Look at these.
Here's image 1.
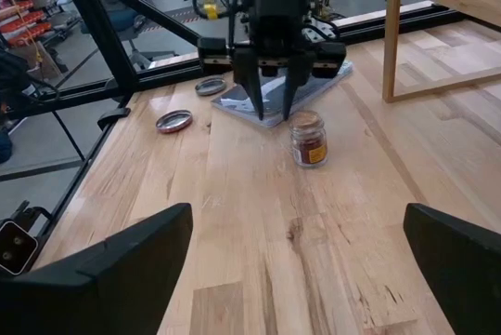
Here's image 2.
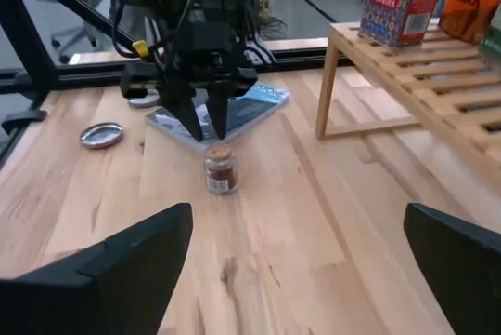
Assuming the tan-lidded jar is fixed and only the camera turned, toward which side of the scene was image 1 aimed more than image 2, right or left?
left
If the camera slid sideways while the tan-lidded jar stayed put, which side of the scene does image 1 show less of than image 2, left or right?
right
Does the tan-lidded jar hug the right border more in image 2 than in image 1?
no
